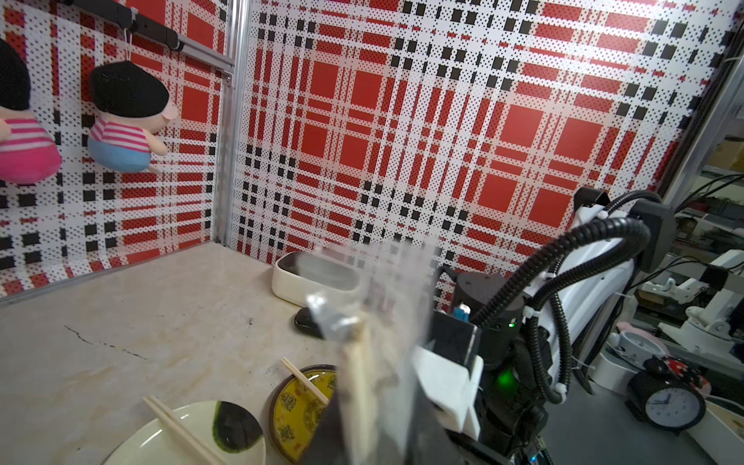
1. To get the white plate at (x=153, y=446) out of the picture by the shortest sideways route, do I slide it right or left?
1: left
2: right
1: left
2. Which side edge, right or left, could the white plate at (x=153, y=446) reach only after the longer sideways trip?
1: right
2: left
1: right
